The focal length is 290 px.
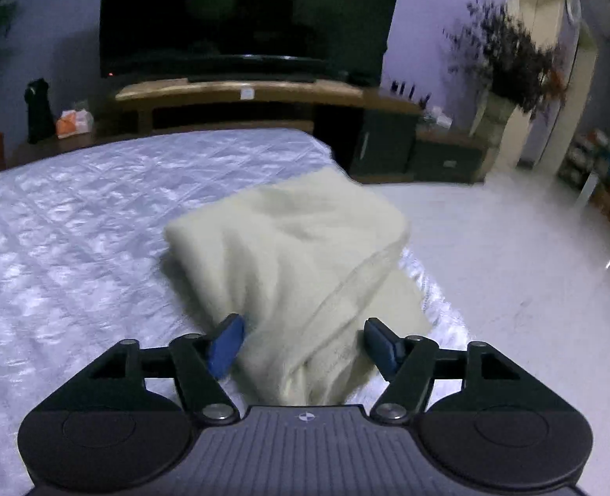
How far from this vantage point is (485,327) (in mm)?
624

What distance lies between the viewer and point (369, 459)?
4.1 cm

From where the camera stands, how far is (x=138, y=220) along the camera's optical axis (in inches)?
6.97

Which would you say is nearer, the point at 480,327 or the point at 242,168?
the point at 242,168

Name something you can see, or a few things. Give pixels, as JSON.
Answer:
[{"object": "folded cloth", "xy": [291, 268]}]

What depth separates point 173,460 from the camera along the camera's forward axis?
3.8 centimetres

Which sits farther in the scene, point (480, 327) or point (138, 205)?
point (480, 327)

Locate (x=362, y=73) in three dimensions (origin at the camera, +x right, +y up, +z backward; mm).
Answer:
(196, 612, -881)

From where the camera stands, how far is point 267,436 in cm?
4.9

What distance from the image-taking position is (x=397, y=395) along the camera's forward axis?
0.200 feet

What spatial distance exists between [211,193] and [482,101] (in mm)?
1624

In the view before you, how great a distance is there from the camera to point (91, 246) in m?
0.153

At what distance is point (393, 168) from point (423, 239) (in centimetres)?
30.0

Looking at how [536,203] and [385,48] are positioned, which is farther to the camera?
[536,203]

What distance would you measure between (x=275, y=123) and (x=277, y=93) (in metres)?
0.084

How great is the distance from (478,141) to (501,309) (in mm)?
851

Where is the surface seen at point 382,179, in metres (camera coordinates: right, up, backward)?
(0.279, 0.248, -1.015)

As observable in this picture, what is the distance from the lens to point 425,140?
3.117ft
